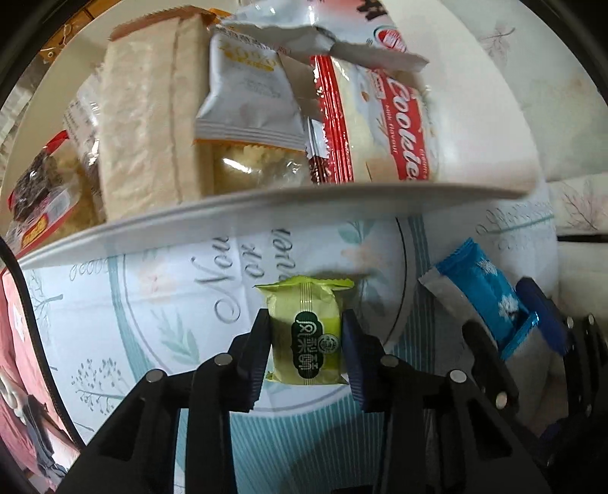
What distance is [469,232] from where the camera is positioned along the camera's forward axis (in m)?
0.11

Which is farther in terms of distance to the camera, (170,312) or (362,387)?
(170,312)

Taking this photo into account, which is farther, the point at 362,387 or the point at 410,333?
the point at 410,333

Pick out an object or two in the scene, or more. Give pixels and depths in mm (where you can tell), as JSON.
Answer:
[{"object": "green snack packet", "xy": [306, 329], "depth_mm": 98}, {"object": "red cloth", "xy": [15, 341]}, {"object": "white bin", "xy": [266, 205]}]

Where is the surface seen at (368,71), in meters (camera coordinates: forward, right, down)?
(0.109, 0.042, -0.118)

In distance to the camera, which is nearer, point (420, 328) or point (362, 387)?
point (362, 387)

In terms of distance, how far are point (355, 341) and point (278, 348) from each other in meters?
0.04

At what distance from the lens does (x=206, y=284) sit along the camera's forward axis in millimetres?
109

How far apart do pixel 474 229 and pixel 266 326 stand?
12.8 cm

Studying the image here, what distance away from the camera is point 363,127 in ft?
0.35

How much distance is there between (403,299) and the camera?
0.364 feet

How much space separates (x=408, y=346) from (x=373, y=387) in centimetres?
6.2

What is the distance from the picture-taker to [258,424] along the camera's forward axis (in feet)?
0.36

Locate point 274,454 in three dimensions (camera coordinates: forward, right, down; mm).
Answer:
(109, -18, 126)

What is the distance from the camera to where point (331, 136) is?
0.351 feet

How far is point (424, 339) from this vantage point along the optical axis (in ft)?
0.36

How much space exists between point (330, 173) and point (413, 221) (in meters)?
0.05

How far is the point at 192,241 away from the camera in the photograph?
106mm
